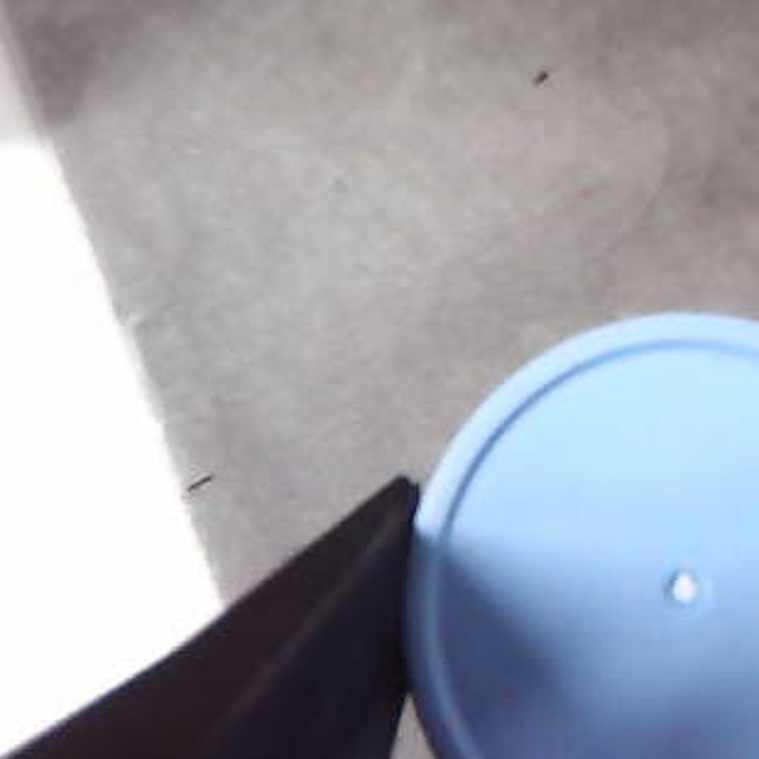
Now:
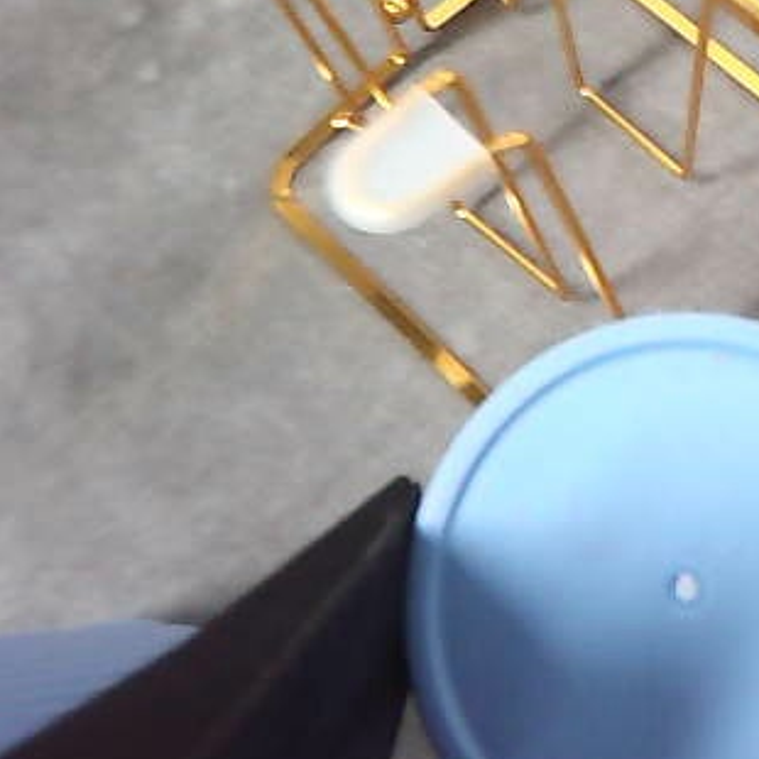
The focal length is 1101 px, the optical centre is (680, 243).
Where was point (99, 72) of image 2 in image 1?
out of view
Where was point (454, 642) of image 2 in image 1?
on the gripper
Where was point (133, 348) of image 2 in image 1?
out of view
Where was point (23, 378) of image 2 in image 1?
[657, 183]
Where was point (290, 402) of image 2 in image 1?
out of view
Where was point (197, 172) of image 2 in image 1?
out of view
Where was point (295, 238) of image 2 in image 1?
out of view
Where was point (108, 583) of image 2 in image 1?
hidden
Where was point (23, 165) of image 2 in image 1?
out of view
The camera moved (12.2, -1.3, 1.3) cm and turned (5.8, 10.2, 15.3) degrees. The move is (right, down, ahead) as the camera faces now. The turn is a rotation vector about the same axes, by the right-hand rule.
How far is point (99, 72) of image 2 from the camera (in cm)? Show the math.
Match in image 1: out of view, so can't triangulate
Depth by eye ≈ 35.5 cm
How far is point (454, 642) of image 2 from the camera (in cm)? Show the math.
Match in image 1: it moves with the camera, so can't triangulate
Depth by eye ≈ 10.6 cm
